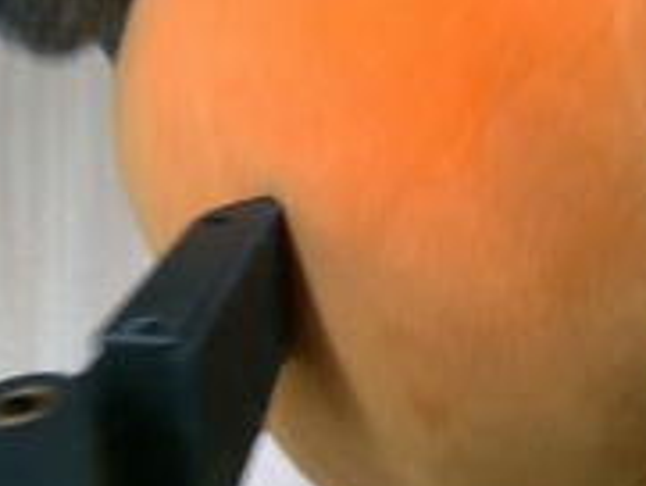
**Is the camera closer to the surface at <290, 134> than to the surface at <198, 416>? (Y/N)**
N

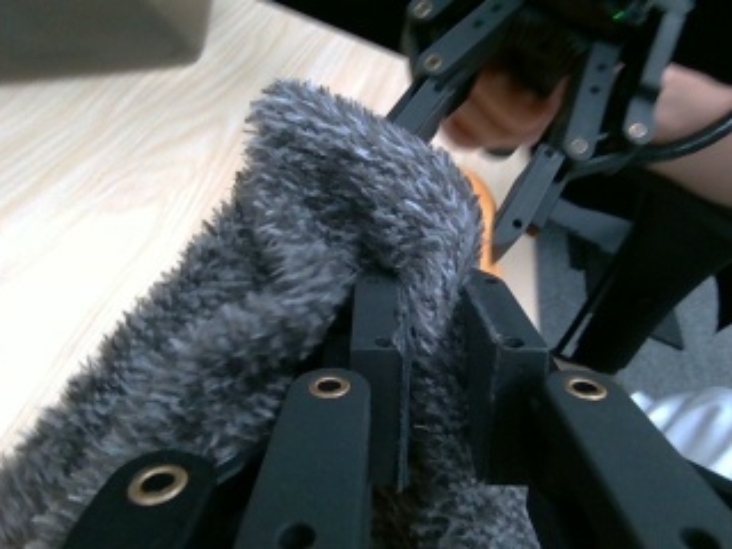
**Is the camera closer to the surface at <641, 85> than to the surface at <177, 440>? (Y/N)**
N

